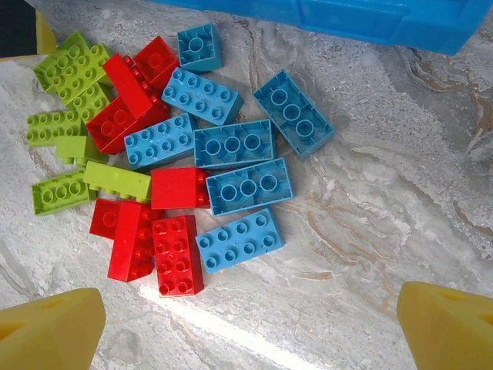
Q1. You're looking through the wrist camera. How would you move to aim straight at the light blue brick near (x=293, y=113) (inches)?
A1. The in-plane displacement between the gripper axis and the light blue brick near (x=293, y=113) amounts to 1.4 in right and 0.9 in up.

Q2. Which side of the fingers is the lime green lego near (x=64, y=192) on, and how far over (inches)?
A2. To line the gripper up with the lime green lego near (x=64, y=192), it needs to move 7.0 in left.

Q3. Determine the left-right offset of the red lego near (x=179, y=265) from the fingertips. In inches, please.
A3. With respect to the gripper tips, the lateral displacement of the red lego near (x=179, y=265) is 2.2 in left.

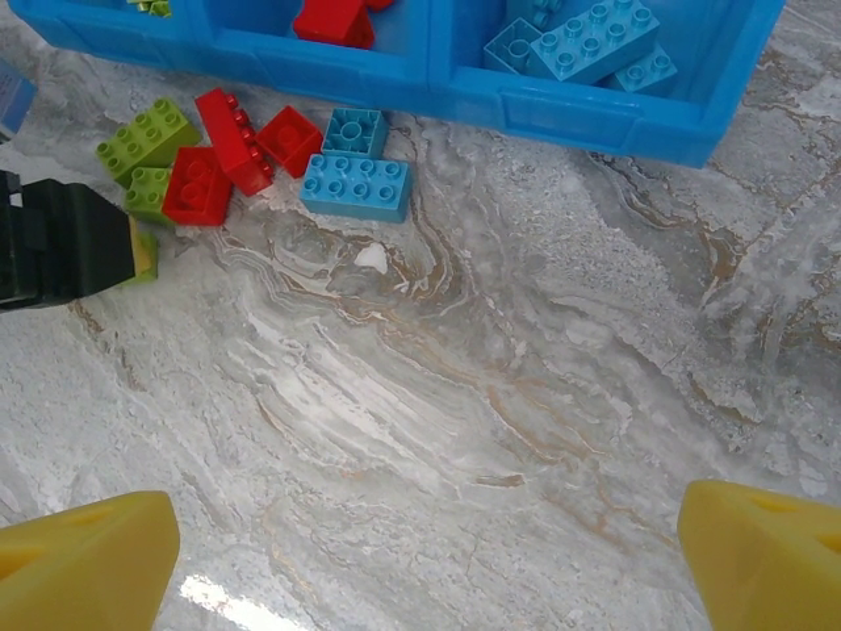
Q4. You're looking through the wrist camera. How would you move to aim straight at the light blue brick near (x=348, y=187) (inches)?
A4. The in-plane displacement between the gripper axis and the light blue brick near (x=348, y=187) amounts to 1.8 in left and 0.4 in up.

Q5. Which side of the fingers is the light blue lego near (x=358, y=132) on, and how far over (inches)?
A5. To line the gripper up with the light blue lego near (x=358, y=132), it needs to move 1.6 in left.

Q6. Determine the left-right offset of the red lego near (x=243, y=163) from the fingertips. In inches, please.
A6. With respect to the gripper tips, the lateral displacement of the red lego near (x=243, y=163) is 4.3 in left.

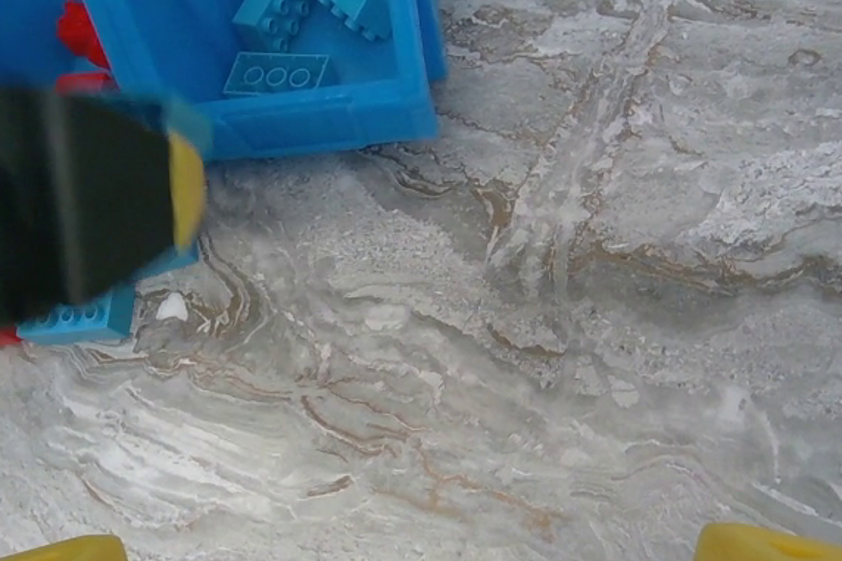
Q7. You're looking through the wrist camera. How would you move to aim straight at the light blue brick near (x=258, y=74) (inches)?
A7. The in-plane displacement between the gripper axis and the light blue brick near (x=258, y=74) amounts to 3.6 in left and 2.7 in up.

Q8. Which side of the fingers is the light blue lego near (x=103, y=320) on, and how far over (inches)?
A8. To line the gripper up with the light blue lego near (x=103, y=320), it needs to move 6.8 in left.

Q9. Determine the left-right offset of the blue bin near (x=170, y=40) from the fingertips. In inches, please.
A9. With respect to the gripper tips, the lateral displacement of the blue bin near (x=170, y=40) is 4.9 in left.

